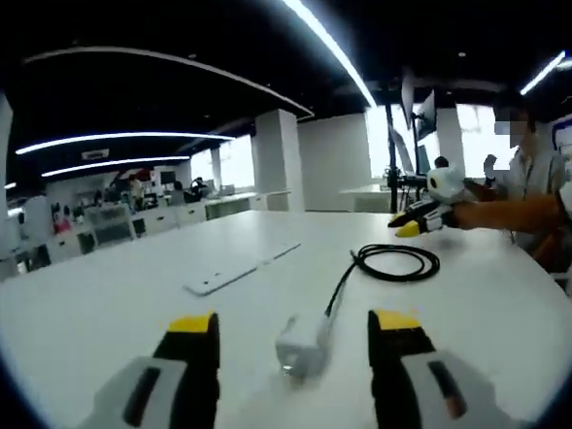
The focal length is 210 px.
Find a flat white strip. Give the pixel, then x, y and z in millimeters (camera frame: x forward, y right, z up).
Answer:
(242, 268), at (371, -83, -101)

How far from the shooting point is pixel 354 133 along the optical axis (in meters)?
4.872

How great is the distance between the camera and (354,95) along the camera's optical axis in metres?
4.019

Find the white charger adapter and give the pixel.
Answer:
(303, 341)

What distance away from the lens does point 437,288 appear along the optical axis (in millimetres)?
212

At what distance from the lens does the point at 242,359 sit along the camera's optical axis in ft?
0.502

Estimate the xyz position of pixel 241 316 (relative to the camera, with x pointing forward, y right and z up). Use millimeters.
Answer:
(224, -55, -125)

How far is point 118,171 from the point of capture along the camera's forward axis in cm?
442.5

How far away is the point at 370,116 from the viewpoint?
14.877 feet

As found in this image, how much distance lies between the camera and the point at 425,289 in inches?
8.64

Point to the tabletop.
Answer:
(101, 308)

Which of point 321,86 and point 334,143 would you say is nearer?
point 321,86

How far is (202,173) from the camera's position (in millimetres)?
6387

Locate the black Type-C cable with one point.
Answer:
(338, 287)

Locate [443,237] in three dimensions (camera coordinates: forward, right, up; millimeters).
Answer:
(405, 400, -56)

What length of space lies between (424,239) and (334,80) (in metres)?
4.069

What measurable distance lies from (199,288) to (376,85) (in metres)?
4.597

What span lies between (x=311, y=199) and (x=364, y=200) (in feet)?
11.723

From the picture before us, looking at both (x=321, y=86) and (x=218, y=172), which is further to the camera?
(x=218, y=172)

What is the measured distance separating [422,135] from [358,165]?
11.904 feet

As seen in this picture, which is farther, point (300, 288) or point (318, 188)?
point (318, 188)
